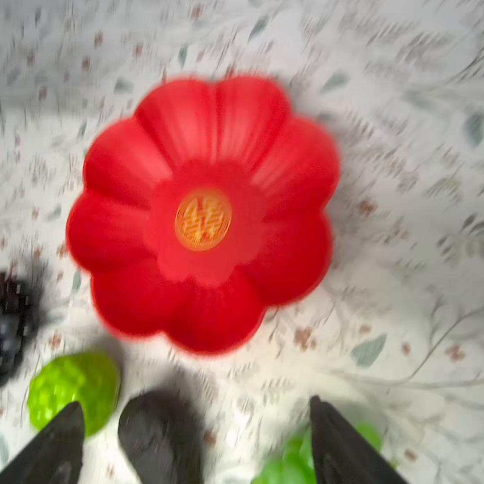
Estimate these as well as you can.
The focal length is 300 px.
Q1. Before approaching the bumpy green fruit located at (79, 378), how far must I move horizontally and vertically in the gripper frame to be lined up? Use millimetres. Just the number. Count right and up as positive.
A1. -96, -112

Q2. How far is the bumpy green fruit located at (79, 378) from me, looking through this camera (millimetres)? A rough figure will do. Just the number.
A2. 245

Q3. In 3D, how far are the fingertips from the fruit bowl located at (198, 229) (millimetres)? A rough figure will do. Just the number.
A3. 229

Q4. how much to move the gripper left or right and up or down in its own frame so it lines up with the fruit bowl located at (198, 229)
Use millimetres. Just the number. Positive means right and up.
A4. 2, -37

